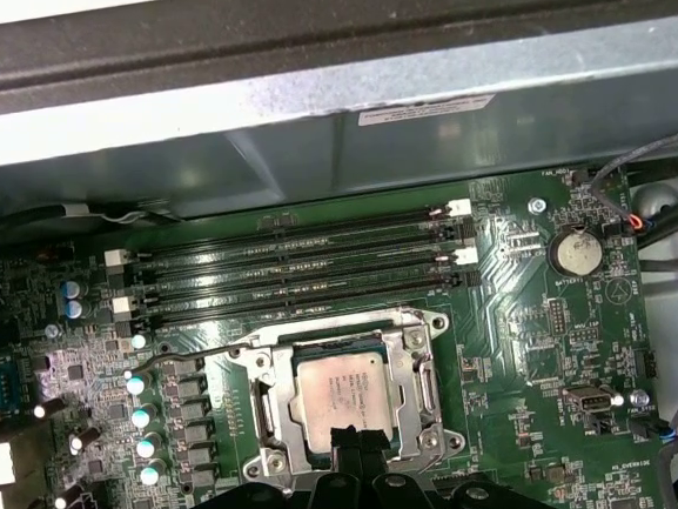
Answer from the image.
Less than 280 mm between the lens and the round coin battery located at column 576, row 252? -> Yes.
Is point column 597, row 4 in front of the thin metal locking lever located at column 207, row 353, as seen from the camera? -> Yes.
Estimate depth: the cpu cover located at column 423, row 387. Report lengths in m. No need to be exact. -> The camera is 0.21 m from the cpu cover located at column 423, row 387.
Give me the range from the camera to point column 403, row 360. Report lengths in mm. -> It's roughly 205 mm from the lens.
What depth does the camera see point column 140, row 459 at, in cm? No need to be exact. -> Approximately 21 cm.
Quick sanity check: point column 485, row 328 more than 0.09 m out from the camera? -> Yes.
